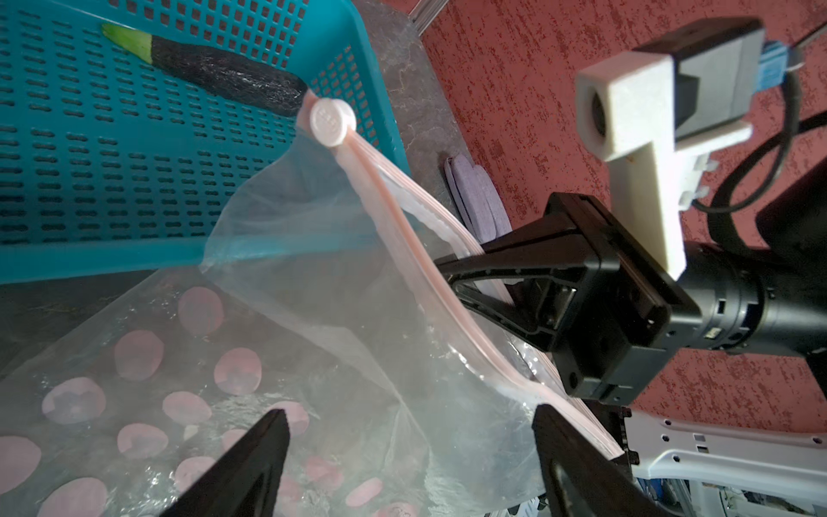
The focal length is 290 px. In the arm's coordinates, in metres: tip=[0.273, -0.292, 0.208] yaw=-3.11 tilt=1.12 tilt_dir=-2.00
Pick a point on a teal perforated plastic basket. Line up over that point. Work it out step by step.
Teal perforated plastic basket: pixel (130, 153)
Spot straight below the gripper: (241, 416)
Gap right in the image ~ -0.121 m
Gap up in the image ~ 0.170 m
Image right, in the arm's axes = (cos(yaw), sin(yaw)) = (cos(-3.11), sin(-3.11)) = (-1.000, -0.032)
Image up, in the arm's axes = (-sin(yaw), cos(yaw)) = (0.032, -1.000)
Move = gap right * image right + gap up * image up = -0.121 * (-1.000, -0.032) + 0.170 * (0.032, -1.000) = (0.126, -0.166) m
Goal = tip + move = (0.273, -0.292) + (0.126, -0.166) = (0.399, -0.458) m
Distance to move = sqrt(0.126**2 + (-0.166)**2) = 0.208 m
Lined up before moving (within 0.02 m)? 0.208 >= 0.02, so no
